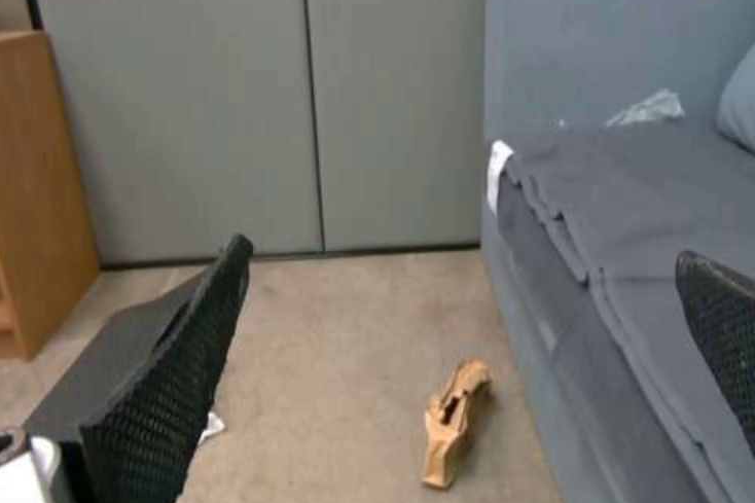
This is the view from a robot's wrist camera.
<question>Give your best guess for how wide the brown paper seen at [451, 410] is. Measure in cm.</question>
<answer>Maybe 6.8 cm.</answer>
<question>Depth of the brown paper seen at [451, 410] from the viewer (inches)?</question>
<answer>The camera is 28.8 in from the brown paper seen at [451, 410].</answer>
